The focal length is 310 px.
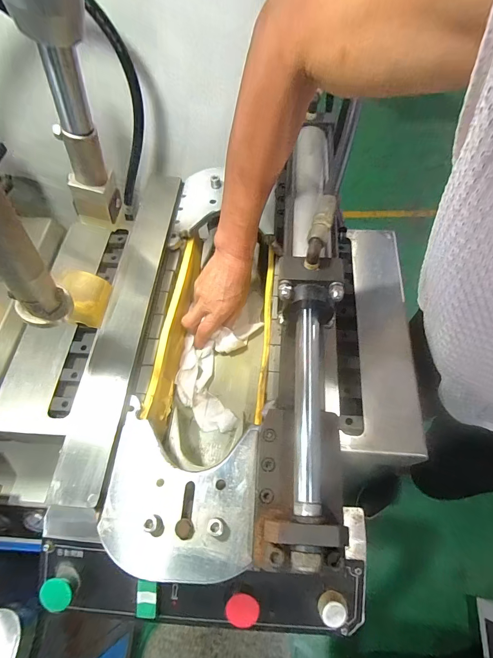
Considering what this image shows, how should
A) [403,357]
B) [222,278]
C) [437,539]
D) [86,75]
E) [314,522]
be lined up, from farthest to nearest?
1. [437,539]
2. [86,75]
3. [222,278]
4. [403,357]
5. [314,522]

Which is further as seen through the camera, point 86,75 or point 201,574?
point 86,75

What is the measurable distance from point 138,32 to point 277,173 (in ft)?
1.015

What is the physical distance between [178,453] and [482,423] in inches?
17.96

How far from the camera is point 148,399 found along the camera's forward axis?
0.391 m

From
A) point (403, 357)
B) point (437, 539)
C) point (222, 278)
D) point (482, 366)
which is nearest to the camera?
point (482, 366)

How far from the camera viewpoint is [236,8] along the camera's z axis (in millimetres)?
505

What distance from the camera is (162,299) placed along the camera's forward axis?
0.476m

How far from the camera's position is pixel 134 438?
0.347 m

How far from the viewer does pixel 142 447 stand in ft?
1.120

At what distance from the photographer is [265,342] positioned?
43.7cm

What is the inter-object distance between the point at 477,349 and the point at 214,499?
1.061 feet

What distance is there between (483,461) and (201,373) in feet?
1.709

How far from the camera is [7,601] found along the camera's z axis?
1.617ft

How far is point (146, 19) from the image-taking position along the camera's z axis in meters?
0.494

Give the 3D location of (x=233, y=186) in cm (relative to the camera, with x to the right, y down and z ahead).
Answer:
(-1.2, -16.0, 39.9)

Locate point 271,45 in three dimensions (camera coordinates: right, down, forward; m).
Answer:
(0.023, -0.228, 0.295)

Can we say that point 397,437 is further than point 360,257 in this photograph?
No

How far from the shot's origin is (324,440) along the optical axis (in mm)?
305

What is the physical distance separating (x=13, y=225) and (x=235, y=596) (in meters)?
0.432

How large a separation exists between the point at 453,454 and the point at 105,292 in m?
0.644

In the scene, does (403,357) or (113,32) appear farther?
(113,32)

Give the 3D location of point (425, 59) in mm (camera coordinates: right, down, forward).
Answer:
(112, -161, 211)
